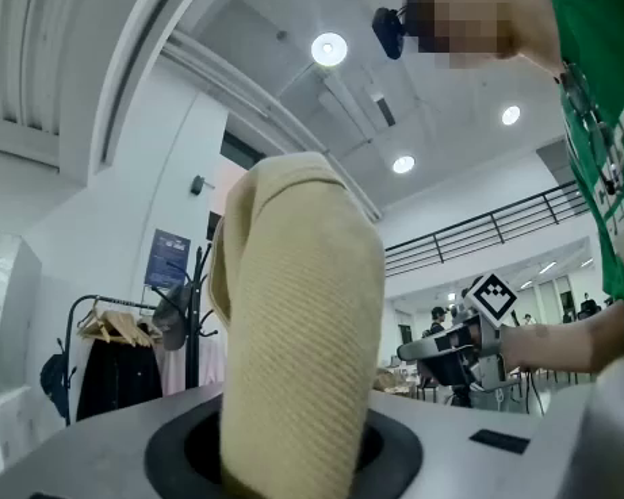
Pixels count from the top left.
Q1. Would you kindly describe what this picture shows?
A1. A beige ribbed piece of fabric stands up in front of the camera in a bright, high-ceilinged room, with a clothes rack to the left and a person holding a device to the right.

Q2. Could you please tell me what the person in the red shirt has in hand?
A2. The shirt is actually green, and the person is holding a grey and black device with a black-and-white square marker near it.

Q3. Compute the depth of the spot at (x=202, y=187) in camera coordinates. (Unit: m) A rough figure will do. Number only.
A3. 1.8

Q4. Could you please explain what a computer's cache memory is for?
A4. It keeps frequently used data close to the processor so that it can be reached more quickly.

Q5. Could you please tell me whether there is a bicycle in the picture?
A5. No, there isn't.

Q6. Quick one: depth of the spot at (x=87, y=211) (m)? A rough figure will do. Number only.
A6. 0.9

